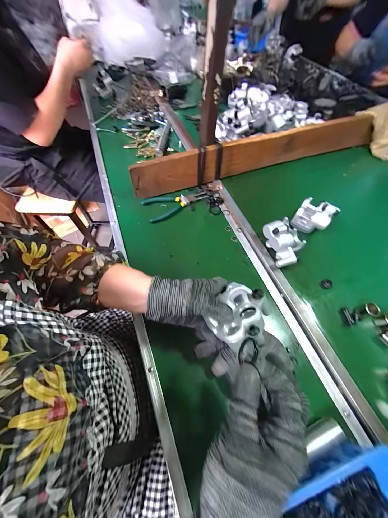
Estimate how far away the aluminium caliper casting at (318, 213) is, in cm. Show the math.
Endpoints: (325, 201), (303, 233)
Physical size ≈ 9.0 cm
Size in pixels = √((325 - 303)² + (233 - 201)²) = 39 px
Focal length ≈ 200 px
Depth = focal length × physical size / size in pixels = 200 × 9.0 / 39 = 46.2 cm
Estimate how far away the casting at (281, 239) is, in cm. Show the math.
Endpoints: (274, 221), (295, 264)
Physical size ≈ 10.0 cm
Size in pixels = √((295 - 274)² + (264 - 221)²) = 48 px
Depth = focal length × physical size / size in pixels = 200 × 10.0 / 48 = 41.7 cm
